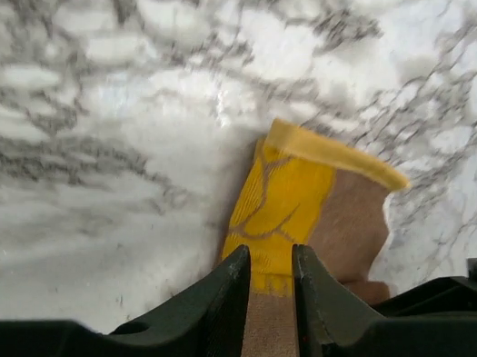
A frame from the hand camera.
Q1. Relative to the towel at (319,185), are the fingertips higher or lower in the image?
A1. Lower

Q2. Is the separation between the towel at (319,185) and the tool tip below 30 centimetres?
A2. Yes

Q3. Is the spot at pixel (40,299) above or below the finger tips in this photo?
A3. Below

